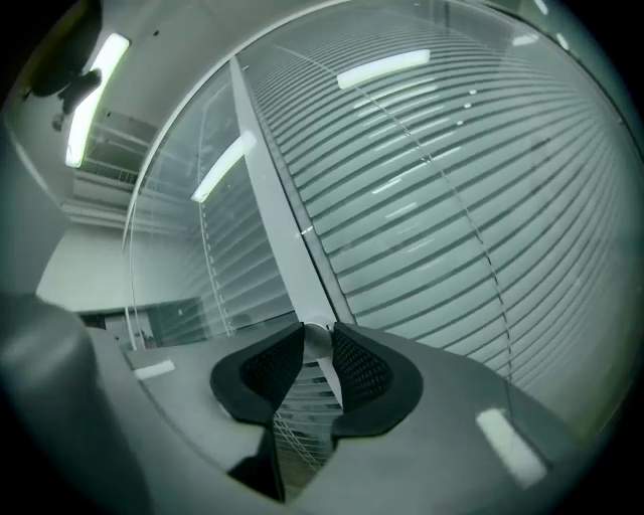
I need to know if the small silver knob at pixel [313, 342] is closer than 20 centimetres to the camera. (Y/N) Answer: Y
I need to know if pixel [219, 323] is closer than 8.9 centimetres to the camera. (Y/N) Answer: N
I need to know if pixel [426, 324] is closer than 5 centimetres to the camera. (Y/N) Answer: N
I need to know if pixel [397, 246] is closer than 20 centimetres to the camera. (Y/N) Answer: Y
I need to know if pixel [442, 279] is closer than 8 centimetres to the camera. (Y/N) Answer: N
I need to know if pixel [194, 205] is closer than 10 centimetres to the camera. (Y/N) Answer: N
